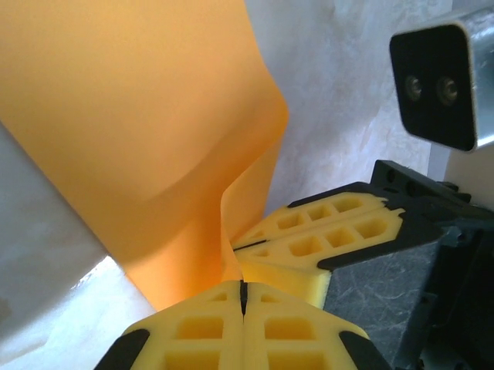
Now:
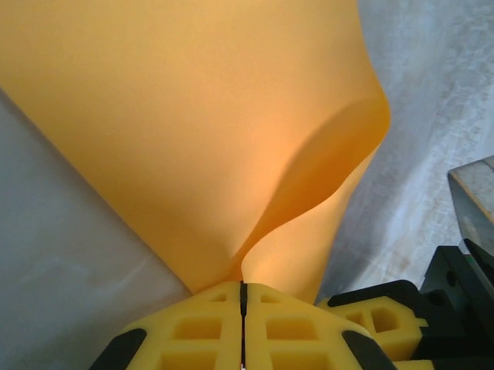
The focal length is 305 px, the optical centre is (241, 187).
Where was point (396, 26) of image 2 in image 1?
[324, 45]
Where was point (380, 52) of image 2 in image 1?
[312, 61]
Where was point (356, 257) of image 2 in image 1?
hidden
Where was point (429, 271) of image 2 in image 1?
moved
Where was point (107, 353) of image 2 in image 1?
on the gripper
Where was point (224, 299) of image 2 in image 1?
on the gripper
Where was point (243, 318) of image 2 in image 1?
on the gripper
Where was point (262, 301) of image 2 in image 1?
on the gripper
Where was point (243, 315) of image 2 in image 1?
on the gripper
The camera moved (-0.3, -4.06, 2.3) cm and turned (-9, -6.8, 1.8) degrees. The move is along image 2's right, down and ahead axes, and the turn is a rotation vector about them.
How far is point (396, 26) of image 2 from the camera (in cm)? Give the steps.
In image 1: (324, 45)
Lens distortion: small
Without the rotation = (324, 45) rotated by (9, 6.8, -1.8) degrees = (369, -30)
Shift in y = -30 − 26 = -56 px
Pixels from centre = -30 − 187 = -217 px
Depth = (focal length × move down − pixels from centre × move ahead) ÷ shift = (305 × (-4.06) − (-217) × 2.3) ÷ (-56) = (-1238.3 − (-499.1)) ÷ (-56) = -739.2 ÷ (-56) = 13.2 cm
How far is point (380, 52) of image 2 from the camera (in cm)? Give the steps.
In image 1: (312, 61)
Lens distortion: small
Without the rotation = (312, 61) rotated by (9, 6.8, -1.8) degrees = (354, -9)
Shift in y = -9 − 52 = -61 px
Pixels from centre = -9 − 187 = -196 px
Depth = (focal length × move down − pixels from centre × move ahead) ÷ shift = (305 × (-4.06) − (-196) × 2.3) ÷ (-61) = (-1238.3 − (-450.8)) ÷ (-61) = -787.5 ÷ (-61) = 12.9 cm
